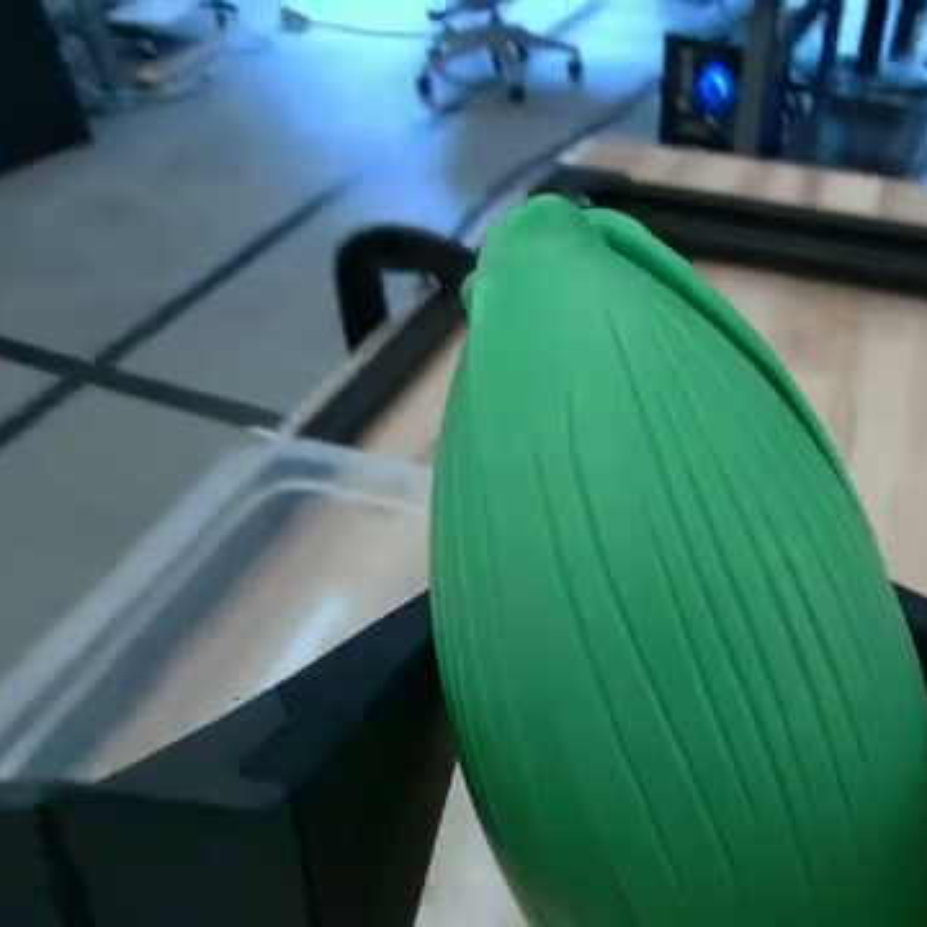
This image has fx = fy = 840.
What is the depth value of the green ribbed pod-shaped toy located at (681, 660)? [inches] Format: JSON
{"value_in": 2.7}
